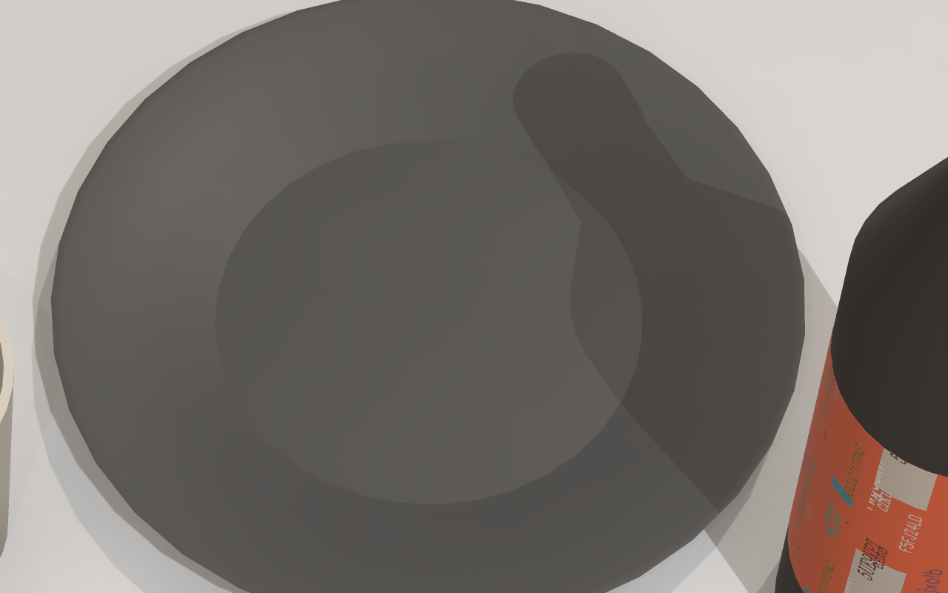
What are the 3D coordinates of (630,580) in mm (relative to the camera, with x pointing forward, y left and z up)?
(894, -48, -87)

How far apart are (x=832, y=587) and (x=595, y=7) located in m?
0.27

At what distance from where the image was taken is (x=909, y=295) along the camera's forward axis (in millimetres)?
732

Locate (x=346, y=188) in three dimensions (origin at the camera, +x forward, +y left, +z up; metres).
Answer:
(0.989, 0.044, 0.037)

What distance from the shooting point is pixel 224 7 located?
103.5 cm

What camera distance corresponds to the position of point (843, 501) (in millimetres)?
810

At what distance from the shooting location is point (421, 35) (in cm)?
101.0

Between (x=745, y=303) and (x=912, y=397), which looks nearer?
(x=912, y=397)

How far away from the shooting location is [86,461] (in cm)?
93.6

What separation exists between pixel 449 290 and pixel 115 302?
0.364 feet

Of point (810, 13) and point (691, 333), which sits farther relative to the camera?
point (810, 13)

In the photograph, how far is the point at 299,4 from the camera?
1036 mm

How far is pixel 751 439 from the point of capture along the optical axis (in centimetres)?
92.2

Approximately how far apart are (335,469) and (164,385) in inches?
2.46

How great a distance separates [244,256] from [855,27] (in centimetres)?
23.6

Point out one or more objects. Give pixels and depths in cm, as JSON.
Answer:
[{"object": "plate", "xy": [428, 304], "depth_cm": 96.5}]

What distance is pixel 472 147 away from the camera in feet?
3.28

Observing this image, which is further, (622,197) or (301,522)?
(622,197)
